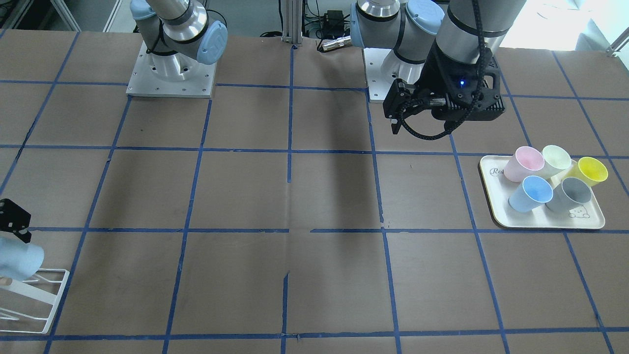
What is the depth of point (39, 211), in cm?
84.4
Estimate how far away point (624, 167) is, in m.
0.99
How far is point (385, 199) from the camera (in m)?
0.91
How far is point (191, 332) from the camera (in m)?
0.73
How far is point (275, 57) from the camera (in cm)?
115.6
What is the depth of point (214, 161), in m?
0.94
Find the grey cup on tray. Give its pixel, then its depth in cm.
(571, 192), 88.8 cm
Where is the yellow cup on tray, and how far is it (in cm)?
(588, 169), 92.4 cm
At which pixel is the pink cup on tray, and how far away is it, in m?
(526, 160), 0.937 m
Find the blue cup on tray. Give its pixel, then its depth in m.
(534, 191), 0.895 m
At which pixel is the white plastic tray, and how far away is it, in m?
(589, 214), 0.909 m
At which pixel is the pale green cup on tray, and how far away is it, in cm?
(556, 160), 93.8 cm
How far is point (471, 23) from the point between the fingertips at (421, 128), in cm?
22.1
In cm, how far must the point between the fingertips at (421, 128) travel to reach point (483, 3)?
24.5
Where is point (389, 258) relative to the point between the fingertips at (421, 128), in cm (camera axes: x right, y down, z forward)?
0.1, 27.8, 25.0
